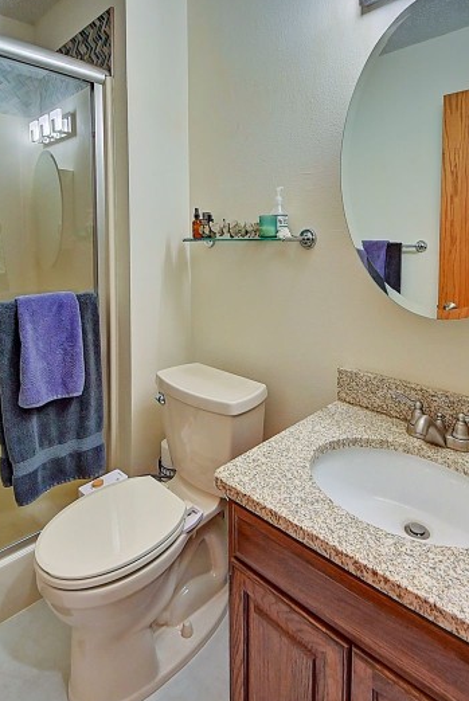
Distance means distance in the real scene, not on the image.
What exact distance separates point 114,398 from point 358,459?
1.06 m

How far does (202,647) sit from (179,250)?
143 centimetres

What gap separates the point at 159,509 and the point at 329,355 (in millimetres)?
725

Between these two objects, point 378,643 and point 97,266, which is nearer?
point 378,643

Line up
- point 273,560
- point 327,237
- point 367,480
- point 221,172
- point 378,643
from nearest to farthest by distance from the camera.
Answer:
point 378,643 → point 273,560 → point 367,480 → point 327,237 → point 221,172

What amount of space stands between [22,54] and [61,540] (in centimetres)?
157

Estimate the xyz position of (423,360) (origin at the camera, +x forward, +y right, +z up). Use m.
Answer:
(1.17, 0.51, -0.02)

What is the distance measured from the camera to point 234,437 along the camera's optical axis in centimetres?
144

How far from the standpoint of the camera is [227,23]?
148 centimetres

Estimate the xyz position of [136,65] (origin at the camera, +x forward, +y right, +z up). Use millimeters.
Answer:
(1521, -368, 1077)

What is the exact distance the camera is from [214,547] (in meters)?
1.67

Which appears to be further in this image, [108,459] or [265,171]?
[108,459]

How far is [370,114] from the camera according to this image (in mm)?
1151

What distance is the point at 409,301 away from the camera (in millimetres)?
1148

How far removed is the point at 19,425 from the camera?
152 centimetres

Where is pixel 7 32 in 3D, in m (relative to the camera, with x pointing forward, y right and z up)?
(2.00, -1.13, 1.59)

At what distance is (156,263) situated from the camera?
5.68 feet

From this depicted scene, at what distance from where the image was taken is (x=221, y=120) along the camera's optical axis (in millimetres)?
1567

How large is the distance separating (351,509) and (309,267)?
2.38ft

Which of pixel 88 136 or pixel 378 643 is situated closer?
pixel 378 643

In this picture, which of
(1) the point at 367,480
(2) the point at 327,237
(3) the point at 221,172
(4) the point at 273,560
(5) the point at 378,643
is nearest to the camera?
(5) the point at 378,643

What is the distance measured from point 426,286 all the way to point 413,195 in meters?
0.25

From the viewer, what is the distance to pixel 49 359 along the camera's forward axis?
61.0 inches
